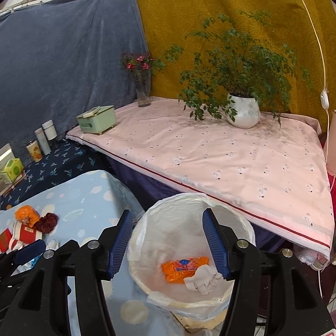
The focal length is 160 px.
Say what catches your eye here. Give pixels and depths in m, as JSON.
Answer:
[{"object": "flower vase", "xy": [143, 90], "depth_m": 1.062}, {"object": "pink-clothed table", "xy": [218, 155], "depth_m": 0.468}, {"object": "orange wrapper", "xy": [182, 266], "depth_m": 0.425}, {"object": "white tissue", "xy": [203, 282], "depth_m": 0.364}, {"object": "green box", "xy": [97, 120], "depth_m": 0.695}, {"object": "potted plant", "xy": [242, 111], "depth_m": 0.555}]

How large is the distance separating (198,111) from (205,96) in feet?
0.29

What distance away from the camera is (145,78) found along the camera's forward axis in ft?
3.40

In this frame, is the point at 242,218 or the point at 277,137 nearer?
the point at 242,218

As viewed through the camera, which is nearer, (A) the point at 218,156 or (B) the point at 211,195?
(B) the point at 211,195

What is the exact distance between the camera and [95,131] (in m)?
0.73

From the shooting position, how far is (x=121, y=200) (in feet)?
1.77

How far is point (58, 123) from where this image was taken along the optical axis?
901 mm

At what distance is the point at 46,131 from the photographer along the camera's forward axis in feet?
2.73

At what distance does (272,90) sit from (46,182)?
1.06m

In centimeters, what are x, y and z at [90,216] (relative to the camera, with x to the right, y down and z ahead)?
(-20.7, 12.8, 37.7)

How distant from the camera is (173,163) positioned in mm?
462

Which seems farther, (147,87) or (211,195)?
(147,87)

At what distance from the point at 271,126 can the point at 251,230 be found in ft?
1.81

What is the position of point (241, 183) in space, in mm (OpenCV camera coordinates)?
(179, 36, 358)

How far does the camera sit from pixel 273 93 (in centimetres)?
42.1

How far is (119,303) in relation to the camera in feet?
0.64

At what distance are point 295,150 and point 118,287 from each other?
0.66 m
